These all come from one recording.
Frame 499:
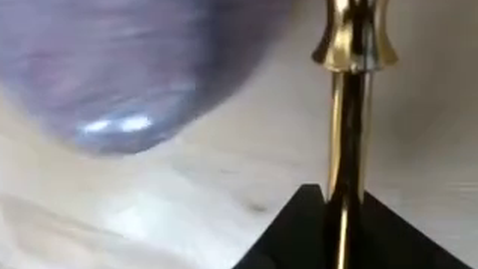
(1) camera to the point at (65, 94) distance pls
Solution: 0.084 m.
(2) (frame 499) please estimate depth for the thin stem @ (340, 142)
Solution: 0.081 m.
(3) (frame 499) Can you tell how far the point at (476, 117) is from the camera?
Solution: 0.092 m.
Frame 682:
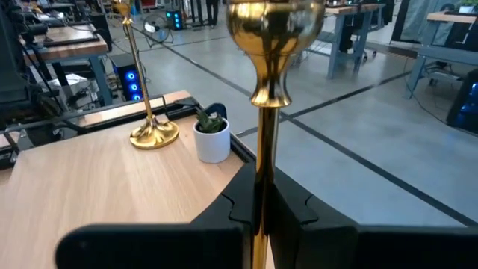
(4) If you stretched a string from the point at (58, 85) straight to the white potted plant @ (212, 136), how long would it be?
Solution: 3.018 m.
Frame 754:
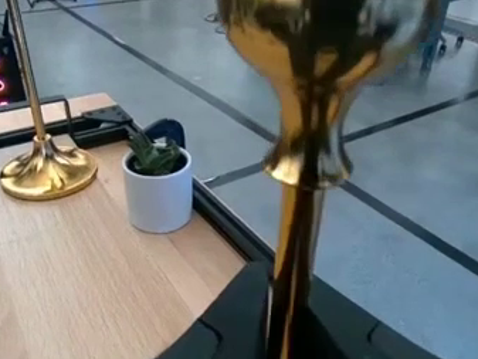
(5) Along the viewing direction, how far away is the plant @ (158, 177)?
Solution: 0.477 m.
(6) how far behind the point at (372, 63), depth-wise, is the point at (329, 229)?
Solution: 1.841 m.
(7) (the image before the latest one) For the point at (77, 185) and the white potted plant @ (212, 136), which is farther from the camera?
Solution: The white potted plant @ (212, 136).
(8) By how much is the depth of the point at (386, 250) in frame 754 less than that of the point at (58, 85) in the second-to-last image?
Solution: 0.896 m.
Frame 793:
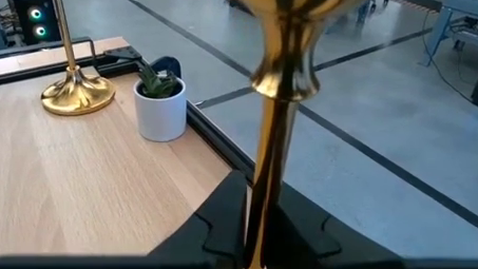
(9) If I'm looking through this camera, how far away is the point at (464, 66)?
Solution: 2.851 m.
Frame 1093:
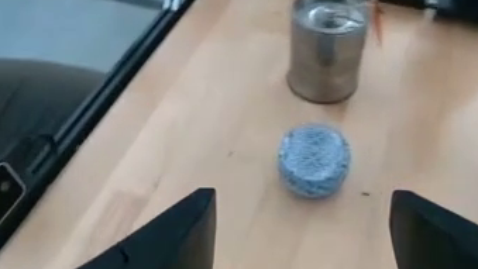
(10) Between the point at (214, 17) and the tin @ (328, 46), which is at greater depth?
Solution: The point at (214, 17).
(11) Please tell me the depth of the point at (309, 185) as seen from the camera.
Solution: 0.377 m.
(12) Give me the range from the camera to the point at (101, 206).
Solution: 0.411 m.
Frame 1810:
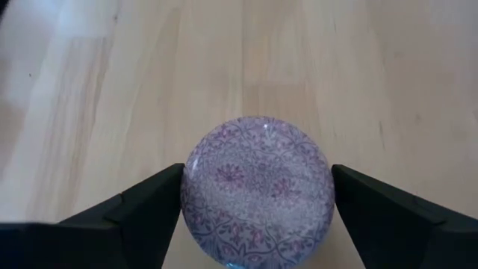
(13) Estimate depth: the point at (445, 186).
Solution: 0.129 m.
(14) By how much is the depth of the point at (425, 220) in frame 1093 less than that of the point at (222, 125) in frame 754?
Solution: 2.600 m.
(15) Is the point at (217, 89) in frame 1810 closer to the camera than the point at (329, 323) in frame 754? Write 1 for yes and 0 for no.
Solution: 0
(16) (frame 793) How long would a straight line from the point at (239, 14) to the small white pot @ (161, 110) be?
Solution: 3.305 m.
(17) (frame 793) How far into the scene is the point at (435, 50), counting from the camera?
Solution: 2.835 m.
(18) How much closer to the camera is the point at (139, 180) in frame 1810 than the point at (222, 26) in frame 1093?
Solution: 0.433 m.
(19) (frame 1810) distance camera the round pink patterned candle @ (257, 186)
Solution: 0.092 m.
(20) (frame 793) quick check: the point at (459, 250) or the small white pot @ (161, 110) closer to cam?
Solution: The small white pot @ (161, 110).
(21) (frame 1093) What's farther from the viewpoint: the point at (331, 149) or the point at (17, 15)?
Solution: The point at (17, 15).
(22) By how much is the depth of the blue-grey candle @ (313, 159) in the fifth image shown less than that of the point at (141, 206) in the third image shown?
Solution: 0.112 m.
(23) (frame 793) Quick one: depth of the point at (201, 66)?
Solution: 2.577 m.
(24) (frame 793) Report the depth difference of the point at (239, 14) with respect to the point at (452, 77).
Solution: 0.855 m.
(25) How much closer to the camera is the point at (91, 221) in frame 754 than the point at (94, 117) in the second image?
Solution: 0.387 m.
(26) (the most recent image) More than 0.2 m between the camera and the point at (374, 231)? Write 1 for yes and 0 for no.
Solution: 0
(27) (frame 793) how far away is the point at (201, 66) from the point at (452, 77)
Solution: 1.919 m.
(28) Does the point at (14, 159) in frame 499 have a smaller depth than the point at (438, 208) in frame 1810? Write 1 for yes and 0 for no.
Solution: 0
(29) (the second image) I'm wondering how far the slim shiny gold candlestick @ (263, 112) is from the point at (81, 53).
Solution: 1.856 m.
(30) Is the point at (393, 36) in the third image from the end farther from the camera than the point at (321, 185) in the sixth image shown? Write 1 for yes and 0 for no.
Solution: 1
